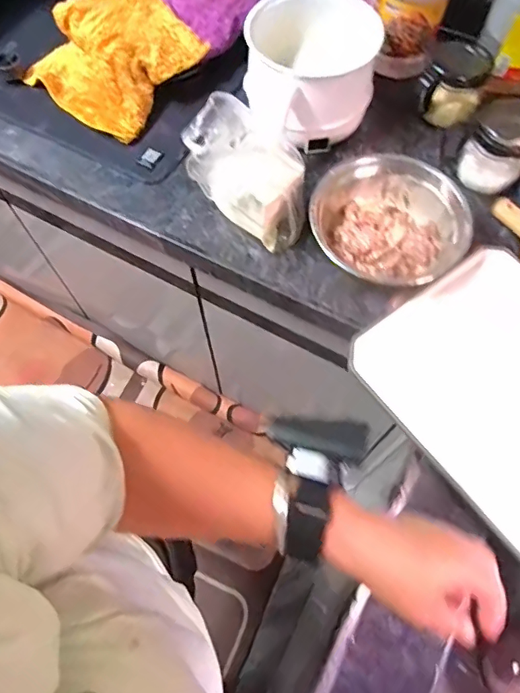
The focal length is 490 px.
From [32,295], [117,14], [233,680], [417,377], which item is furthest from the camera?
[32,295]

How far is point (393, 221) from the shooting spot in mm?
613

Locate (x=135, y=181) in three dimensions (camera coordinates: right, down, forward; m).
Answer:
(-0.171, -0.227, 0.671)

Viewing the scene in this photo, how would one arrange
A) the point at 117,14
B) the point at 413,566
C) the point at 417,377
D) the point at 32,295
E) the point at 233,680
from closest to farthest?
the point at 413,566 < the point at 417,377 < the point at 117,14 < the point at 233,680 < the point at 32,295

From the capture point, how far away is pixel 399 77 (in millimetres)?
729

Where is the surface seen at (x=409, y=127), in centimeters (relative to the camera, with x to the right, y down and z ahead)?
(21.2, -31.1, 69.6)

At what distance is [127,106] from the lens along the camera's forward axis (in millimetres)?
670

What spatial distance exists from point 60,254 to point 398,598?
1.481 m

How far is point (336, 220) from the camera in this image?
0.623 m

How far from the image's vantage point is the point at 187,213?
65.2 cm

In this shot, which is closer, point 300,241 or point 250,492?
point 250,492

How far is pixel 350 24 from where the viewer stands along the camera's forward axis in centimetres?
57.3

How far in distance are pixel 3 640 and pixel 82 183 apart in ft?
2.075

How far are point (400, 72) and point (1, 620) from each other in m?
0.805

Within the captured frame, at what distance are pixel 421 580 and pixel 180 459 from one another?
0.571 feet

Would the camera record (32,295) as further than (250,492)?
Yes

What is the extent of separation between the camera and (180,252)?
0.651 meters

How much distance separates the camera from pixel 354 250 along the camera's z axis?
0.602m

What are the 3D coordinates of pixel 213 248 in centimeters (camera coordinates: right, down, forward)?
(-6.0, -12.4, 62.4)

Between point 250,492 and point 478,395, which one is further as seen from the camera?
point 478,395

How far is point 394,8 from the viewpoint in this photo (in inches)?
25.27

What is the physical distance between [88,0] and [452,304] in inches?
26.08

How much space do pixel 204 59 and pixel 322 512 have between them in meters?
0.653
